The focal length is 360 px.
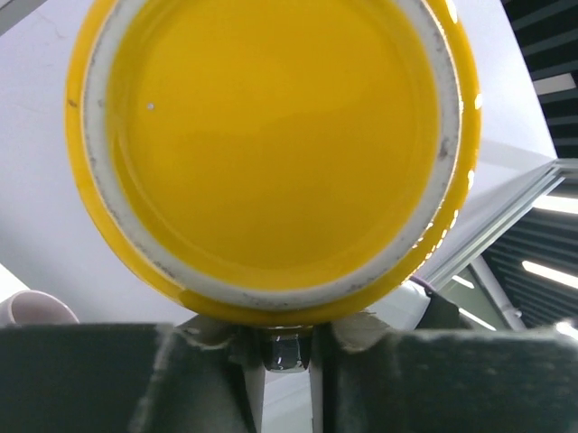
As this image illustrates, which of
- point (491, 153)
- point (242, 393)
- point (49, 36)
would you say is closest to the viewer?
point (242, 393)

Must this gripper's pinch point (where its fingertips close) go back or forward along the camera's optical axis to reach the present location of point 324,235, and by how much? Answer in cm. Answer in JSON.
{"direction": "back", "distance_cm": 7.7}

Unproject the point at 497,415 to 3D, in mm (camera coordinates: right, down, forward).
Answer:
(17, 16, 29)

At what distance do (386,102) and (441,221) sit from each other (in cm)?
2.6

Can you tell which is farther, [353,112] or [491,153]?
[491,153]

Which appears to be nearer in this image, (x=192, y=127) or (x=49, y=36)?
(x=192, y=127)

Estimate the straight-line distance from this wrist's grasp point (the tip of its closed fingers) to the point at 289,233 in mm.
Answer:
79

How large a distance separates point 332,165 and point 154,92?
3.8cm

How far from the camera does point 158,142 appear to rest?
7.0 cm

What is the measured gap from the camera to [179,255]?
0.231 feet

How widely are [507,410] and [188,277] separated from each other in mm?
56

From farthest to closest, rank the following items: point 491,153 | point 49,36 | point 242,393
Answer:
point 491,153 → point 49,36 → point 242,393

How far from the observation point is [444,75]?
6.4 cm

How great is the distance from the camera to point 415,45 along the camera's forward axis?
0.210 ft

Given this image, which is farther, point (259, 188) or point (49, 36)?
point (49, 36)

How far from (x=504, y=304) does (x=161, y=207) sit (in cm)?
392.3

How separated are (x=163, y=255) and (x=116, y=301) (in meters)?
0.62

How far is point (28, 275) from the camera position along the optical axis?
1.834 ft

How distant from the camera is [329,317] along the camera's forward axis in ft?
0.25

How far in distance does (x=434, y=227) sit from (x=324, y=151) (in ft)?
0.09

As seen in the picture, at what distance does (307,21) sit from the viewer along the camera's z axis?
6.6 cm

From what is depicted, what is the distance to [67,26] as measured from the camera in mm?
525

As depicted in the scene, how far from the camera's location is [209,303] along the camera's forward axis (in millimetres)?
73

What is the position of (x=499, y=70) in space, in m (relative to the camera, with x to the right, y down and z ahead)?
(0.408, -0.290, 0.679)

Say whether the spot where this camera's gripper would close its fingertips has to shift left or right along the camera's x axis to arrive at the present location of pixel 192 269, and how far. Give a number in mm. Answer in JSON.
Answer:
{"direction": "left", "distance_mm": 19}

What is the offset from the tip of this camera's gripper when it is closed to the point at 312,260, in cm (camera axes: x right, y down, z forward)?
(0.5, -1.0, -7.7)

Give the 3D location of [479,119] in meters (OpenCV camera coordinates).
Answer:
(0.037, -0.020, 0.068)
